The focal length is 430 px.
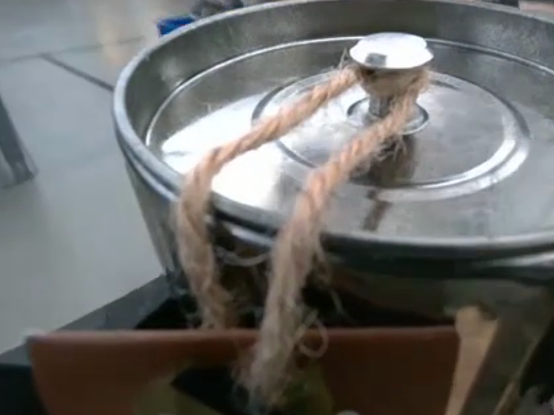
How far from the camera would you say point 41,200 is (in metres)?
2.146

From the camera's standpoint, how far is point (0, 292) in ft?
5.422

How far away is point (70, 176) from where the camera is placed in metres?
2.323

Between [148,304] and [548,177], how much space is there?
0.089 meters

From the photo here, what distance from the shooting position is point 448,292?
5.6 centimetres

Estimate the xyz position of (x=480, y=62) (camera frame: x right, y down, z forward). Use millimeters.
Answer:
(63, -45, 125)

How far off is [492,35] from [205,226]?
0.112m

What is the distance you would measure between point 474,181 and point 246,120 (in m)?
0.061

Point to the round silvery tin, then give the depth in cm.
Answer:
(434, 159), 9.8 cm

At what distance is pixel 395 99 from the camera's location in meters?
0.096

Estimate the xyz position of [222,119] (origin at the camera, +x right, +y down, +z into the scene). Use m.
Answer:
(-0.014, -0.024, 0.119)

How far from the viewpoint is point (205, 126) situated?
11.6cm

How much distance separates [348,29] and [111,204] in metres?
2.117

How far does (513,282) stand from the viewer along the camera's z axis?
0.055 meters

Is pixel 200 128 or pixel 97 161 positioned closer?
pixel 200 128

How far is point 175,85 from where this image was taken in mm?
117

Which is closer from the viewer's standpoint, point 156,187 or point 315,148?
point 156,187

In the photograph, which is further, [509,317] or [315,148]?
[315,148]
